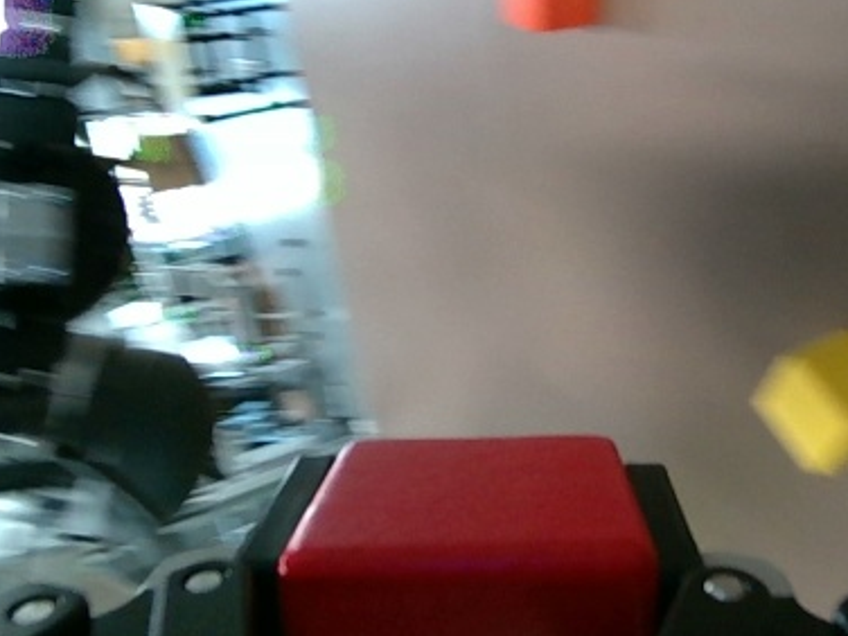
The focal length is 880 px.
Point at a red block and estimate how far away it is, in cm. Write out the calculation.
Position in the image: (467, 580)
Edge pixels: (280, 583), (657, 583)
Span in pixels = 657 - 280 = 377 px
Actual span ≈ 4.9 cm
Distance from the camera = focal length · actual span / span in pixels = 880 · 4.9 / 377 = 11.4 cm
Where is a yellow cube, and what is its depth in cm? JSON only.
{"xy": [835, 400], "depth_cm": 43.2}
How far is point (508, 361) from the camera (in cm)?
91.5
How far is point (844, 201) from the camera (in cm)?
45.2
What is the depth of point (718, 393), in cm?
59.2
